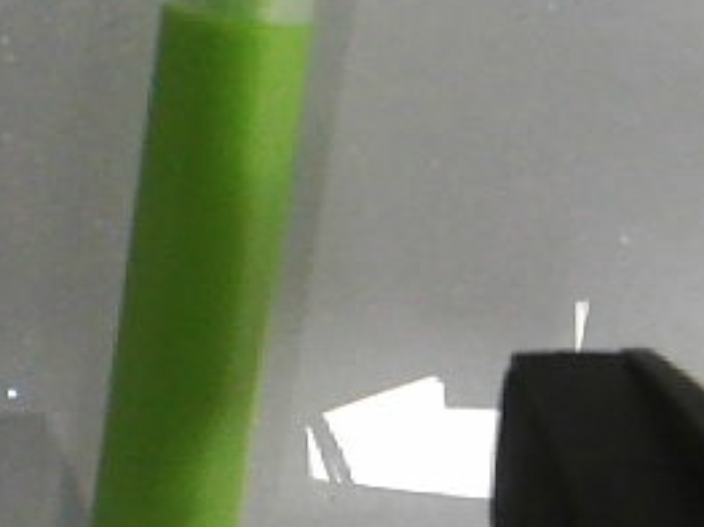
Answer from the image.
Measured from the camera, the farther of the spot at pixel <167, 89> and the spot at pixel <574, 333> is the spot at pixel <574, 333>.
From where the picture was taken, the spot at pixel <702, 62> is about 0.140 m away.
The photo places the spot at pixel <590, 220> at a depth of 0.144 m.
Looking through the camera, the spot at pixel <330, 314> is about 0.144 m away.
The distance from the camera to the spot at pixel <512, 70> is 0.138 m.
